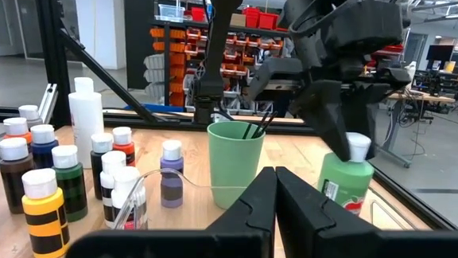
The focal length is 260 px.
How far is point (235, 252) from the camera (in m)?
0.035
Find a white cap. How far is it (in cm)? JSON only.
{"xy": [39, 178], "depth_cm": 26.1}
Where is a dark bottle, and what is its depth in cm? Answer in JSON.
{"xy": [101, 138], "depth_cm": 37.0}
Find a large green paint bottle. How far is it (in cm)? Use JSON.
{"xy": [345, 176], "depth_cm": 25.1}
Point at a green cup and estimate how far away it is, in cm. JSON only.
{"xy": [234, 151], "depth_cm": 34.7}
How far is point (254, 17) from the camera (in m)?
2.079
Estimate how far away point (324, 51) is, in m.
0.268
